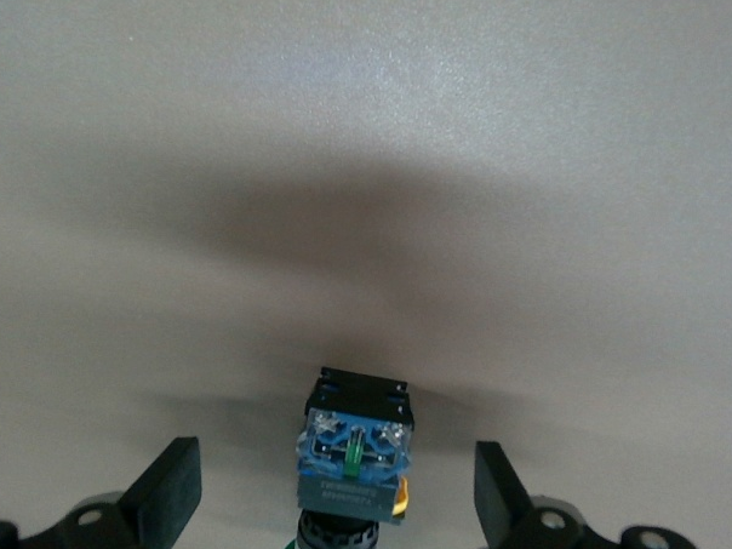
Pixel (255, 498) nearer to the lens than pixel (480, 56)? no
Compared with pixel (413, 329), is pixel (590, 531) farther from the camera? no
What is the true 3D distance from the green-capped button seen at (358, 457) to pixel (480, 56)? Answer in cm. Tell me briefly. Roughly 13.0 cm in a straight line.
camera to the green-capped button seen at (358, 457) distance pls
Answer in cm. Tell me briefly. Its depth is about 14.9 cm.
Which of pixel (49, 541) or pixel (7, 432) is the shorter distance from the camera? Tell me briefly. Pixel (49, 541), by the look of it.
Please report the distance between the lens and pixel (21, 44). Answer in cm. Tell me briefly. That's 14.6 cm.
Work out how far pixel (413, 329) is from pixel (49, 541). Answer in cm. Tell me briefly. Roughly 11.4 cm.
